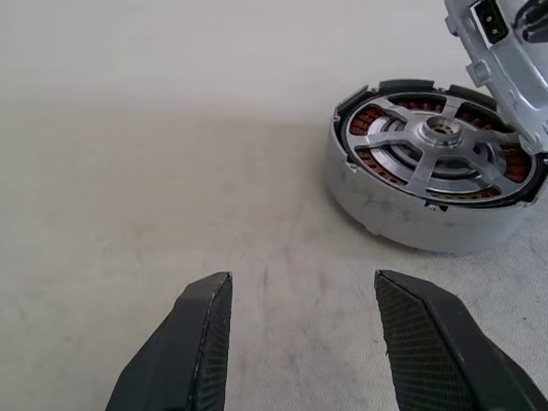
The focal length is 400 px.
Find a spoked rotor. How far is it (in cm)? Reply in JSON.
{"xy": [432, 145], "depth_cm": 16.1}
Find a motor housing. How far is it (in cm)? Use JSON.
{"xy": [414, 220], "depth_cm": 15.0}
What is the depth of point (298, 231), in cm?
16.9
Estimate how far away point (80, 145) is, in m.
0.196
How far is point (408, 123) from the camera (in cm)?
17.2
